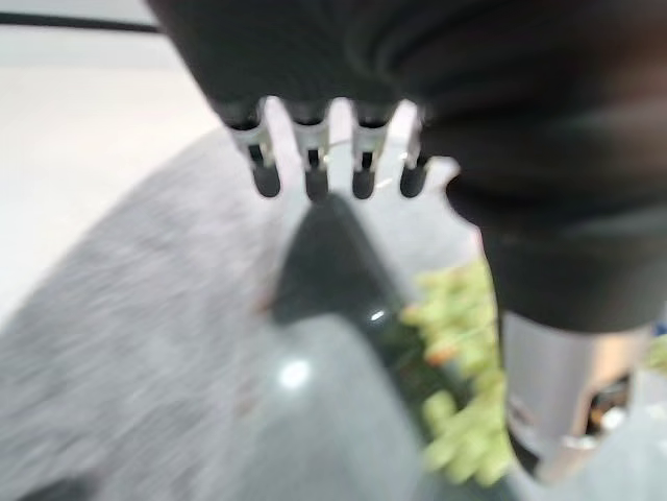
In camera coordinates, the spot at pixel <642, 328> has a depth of 5.1 cm.
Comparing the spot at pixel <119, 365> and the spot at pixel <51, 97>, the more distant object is the spot at pixel <51, 97>.
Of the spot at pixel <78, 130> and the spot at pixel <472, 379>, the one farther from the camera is the spot at pixel <78, 130>.
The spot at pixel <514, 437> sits 9.3 cm from the camera.
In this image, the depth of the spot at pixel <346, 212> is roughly 47.8 cm.
